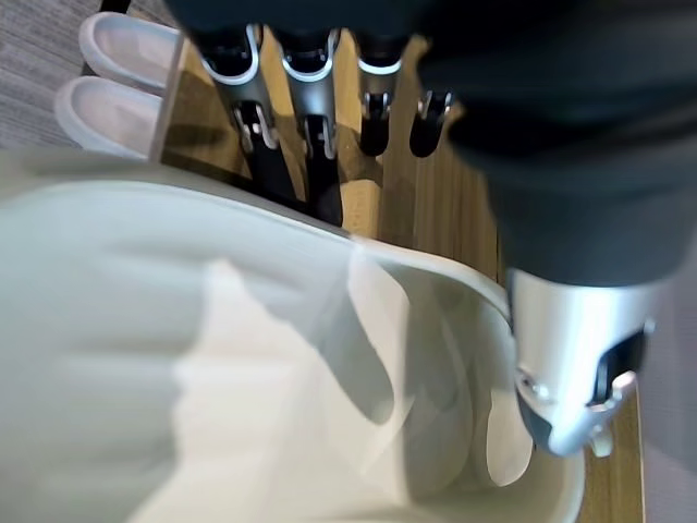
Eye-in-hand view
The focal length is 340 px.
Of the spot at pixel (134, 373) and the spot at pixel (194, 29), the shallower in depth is the spot at pixel (194, 29).
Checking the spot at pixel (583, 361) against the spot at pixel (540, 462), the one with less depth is the spot at pixel (583, 361).
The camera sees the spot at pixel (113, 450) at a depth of 9.8 cm.
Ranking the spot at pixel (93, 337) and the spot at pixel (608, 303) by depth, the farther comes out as the spot at pixel (93, 337).
